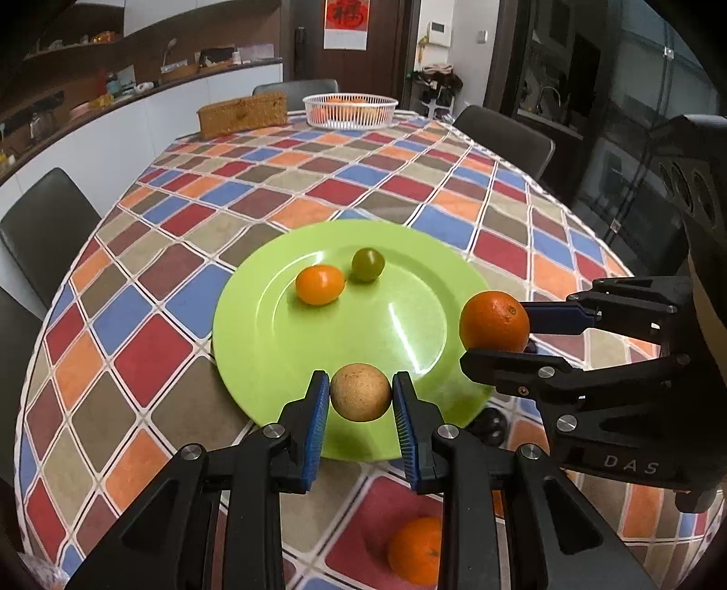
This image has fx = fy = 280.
Trading the positions of the small orange fruit at 493,320 and the green tomato at 367,265, which of them, the green tomato at 367,265 or the small orange fruit at 493,320, moves to the right?
the green tomato
If the arm must stay on the far side of the small orange fruit at 493,320 from the green tomato at 367,265, which side of the small orange fruit at 493,320 should it be on, left or right?
right
If this photo were converted to a disparity image with closer points shown lighter, which would be darker, the green tomato at 367,265 or the small orange fruit at 493,320?
the green tomato
